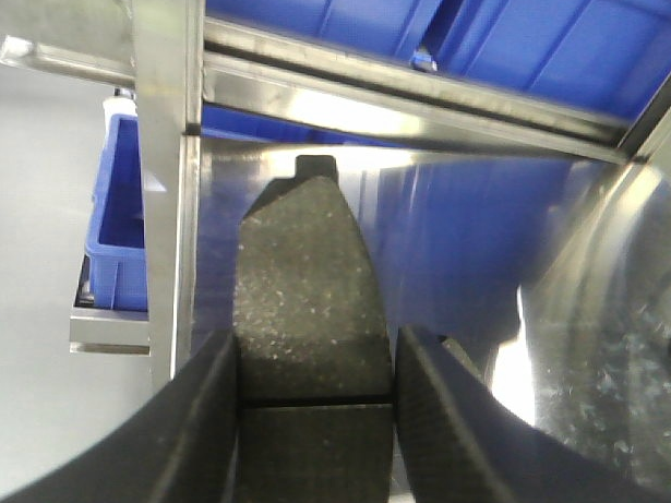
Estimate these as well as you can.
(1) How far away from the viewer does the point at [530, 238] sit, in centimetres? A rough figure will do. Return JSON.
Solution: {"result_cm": 56}
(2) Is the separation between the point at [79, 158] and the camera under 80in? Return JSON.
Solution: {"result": true}
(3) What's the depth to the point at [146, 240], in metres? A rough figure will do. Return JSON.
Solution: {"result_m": 0.66}
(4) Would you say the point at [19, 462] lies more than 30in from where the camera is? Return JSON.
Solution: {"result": true}
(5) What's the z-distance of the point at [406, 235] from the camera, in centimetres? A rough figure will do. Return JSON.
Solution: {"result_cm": 52}
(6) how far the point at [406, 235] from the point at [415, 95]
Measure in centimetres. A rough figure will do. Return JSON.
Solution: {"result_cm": 21}
